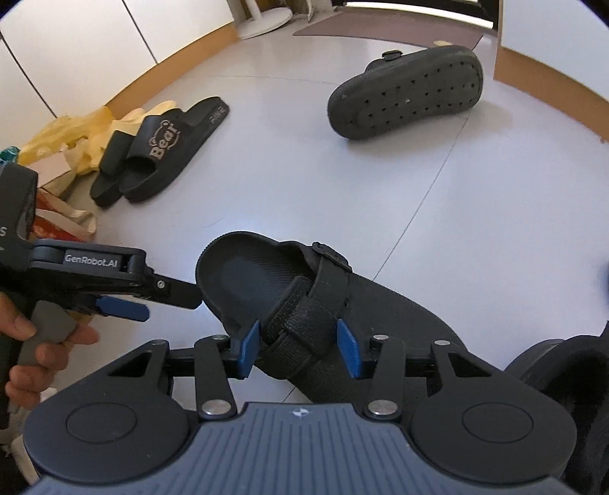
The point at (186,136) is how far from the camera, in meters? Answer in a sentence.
In camera coordinates, the point at (186,136) has a depth of 0.438m.
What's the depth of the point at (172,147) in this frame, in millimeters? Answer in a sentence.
The distance between the lens and the point at (172,147) is 419mm.
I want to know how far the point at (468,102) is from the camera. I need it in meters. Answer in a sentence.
Relative to the camera, the point at (468,102) sits at a depth of 0.348m.
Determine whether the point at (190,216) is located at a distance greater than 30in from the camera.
No
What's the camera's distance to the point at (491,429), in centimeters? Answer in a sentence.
Looking through the camera, the point at (491,429) is about 4.2cm away.
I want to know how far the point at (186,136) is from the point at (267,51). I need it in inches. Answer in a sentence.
The real-world distance between the point at (186,136) and the point at (267,51) is approximately 19.6in.
